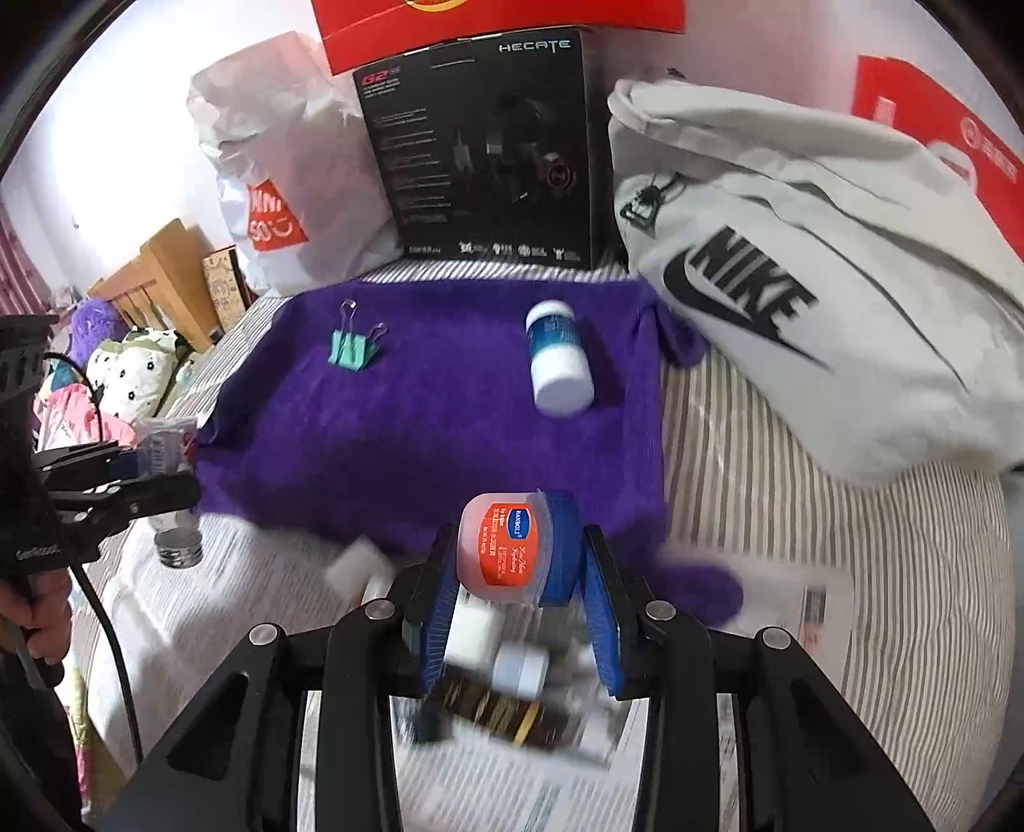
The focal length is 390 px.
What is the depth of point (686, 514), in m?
0.203
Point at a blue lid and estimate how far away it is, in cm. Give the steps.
Pixel: (567, 527)
Edges: (559, 605), (564, 491)
Apparent size = √((564 − 559)² + (605 − 491)²) = 114 px
Physical size ≈ 3.4 cm
Depth = focal length × physical size ÷ apparent size = 390 × 3.4 ÷ 114 = 11.6 cm
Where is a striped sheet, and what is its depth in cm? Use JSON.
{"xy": [748, 454], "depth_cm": 21.9}
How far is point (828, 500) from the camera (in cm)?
19.1
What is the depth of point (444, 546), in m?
0.101
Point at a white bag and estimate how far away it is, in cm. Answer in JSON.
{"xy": [304, 203], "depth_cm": 28.4}
